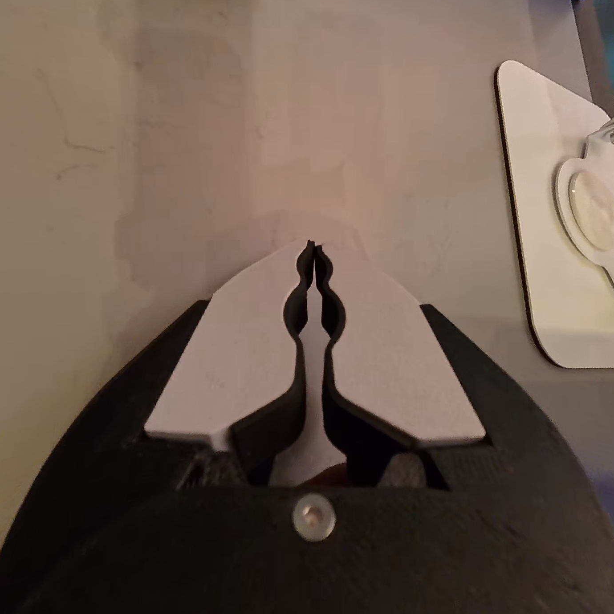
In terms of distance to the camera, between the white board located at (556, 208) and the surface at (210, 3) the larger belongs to the white board located at (556, 208).
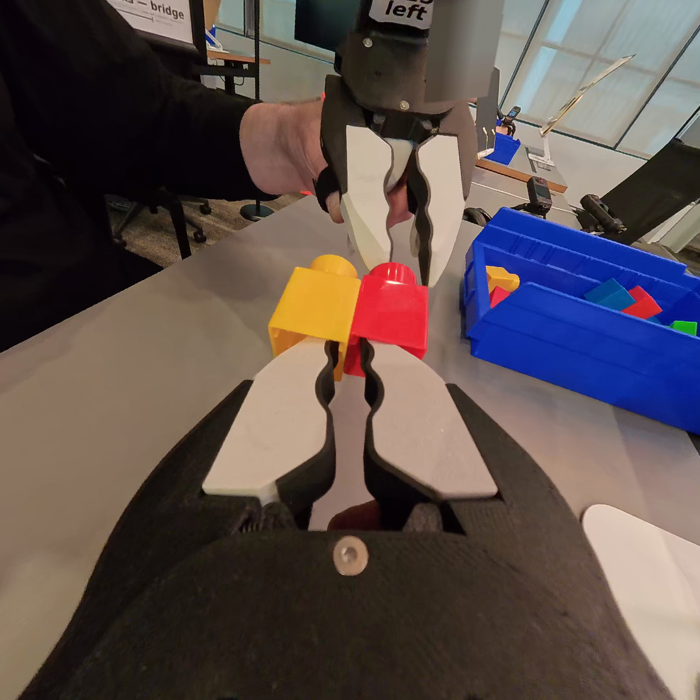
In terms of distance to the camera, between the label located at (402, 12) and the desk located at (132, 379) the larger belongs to the desk.
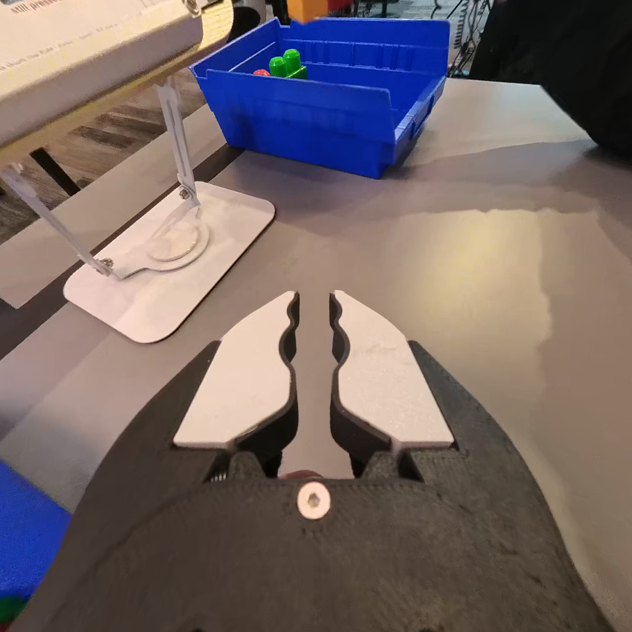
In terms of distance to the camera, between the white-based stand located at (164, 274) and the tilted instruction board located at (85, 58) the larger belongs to the white-based stand.
